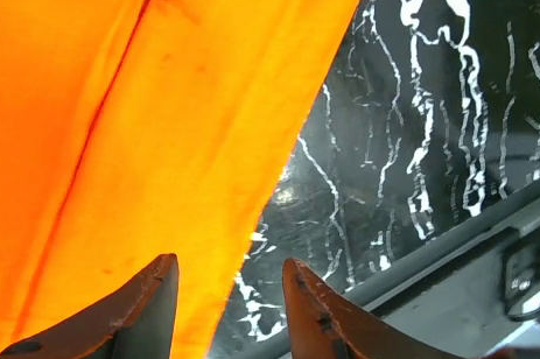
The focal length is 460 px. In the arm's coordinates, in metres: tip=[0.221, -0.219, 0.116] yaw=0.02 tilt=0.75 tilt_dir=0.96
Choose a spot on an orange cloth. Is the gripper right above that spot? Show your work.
Orange cloth: at (88, 92)
Spot straight below the gripper: (138, 195)
Offset right in the picture ≈ -0.022 m
Offset up in the picture ≈ 0.051 m
Picture right, in the arm's axes = (cos(yaw), sin(yaw)) = (cos(0.02), sin(0.02)) = (1.000, 0.020)
Picture up, in the arm's axes = (-sin(yaw), cos(yaw)) = (-0.020, 1.000)
Move = offset right × picture right + offset up × picture up = -0.022 × (1.000, 0.020) + 0.051 × (-0.020, 1.000) = (-0.023, 0.051) m
Goal = tip + move = (0.221, -0.219) + (-0.023, 0.051) = (0.198, -0.168) m
Distance to move = √((-0.023)² + 0.051²) = 0.056 m
Lined up (within 0.02 m)? 0.056 ≥ 0.02, so no
